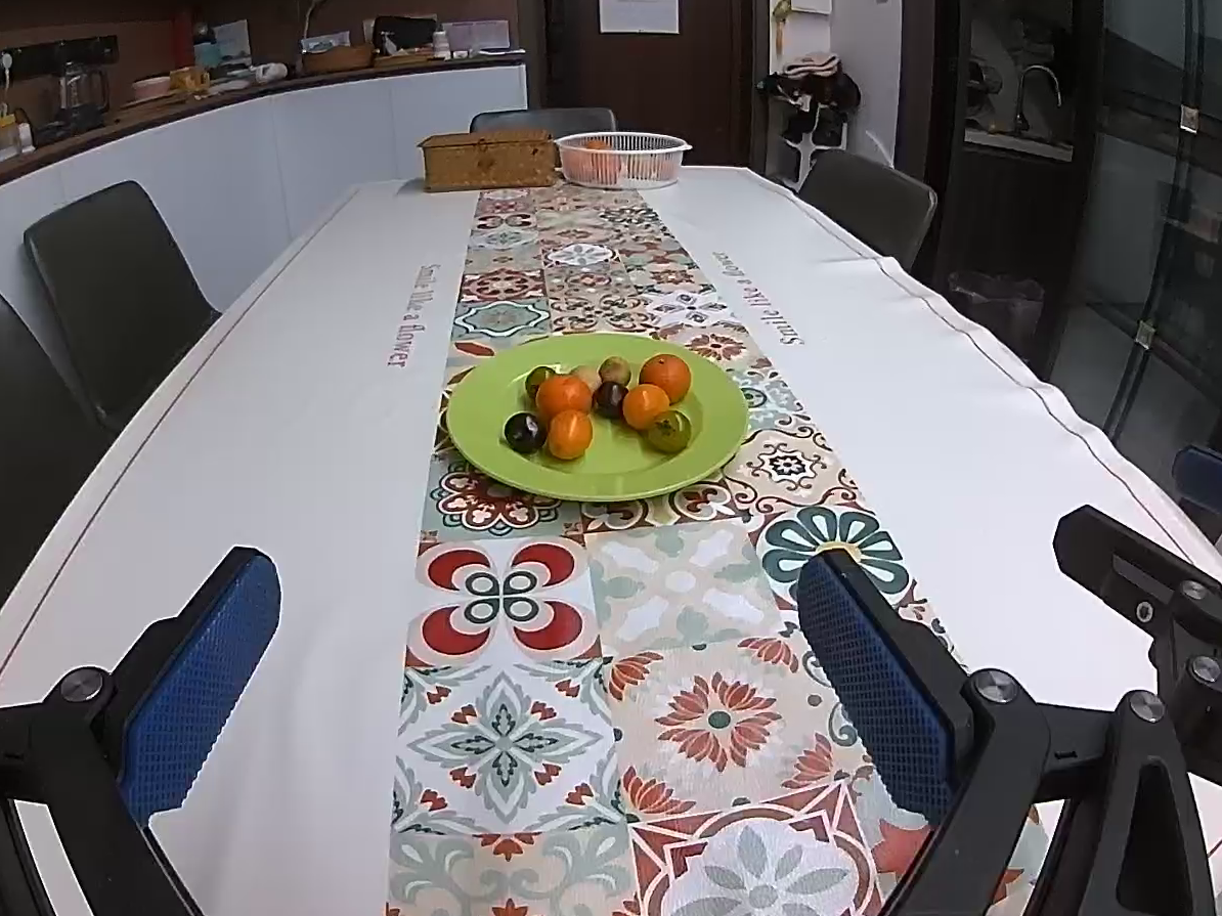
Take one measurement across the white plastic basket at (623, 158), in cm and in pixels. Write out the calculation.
Real span ≈ 24.3 cm
Opposite edges: (559, 160), (683, 160)
Apparent span = 683 − 559 = 124 px
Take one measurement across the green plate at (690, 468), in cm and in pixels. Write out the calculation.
Real span ≈ 22.2 cm
Opposite edges: (443, 418), (748, 418)
Apparent span = 748 − 443 = 305 px
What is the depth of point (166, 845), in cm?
18.6
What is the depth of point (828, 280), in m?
0.726
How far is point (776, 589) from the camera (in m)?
0.323
